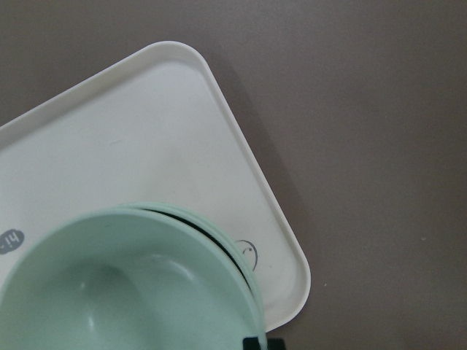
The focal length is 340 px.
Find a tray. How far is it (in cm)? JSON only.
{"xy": [147, 131], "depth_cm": 25.8}
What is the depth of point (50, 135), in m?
0.266
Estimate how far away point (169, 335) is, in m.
0.212
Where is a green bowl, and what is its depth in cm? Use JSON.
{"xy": [127, 278], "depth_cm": 21.7}
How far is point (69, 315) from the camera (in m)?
0.206
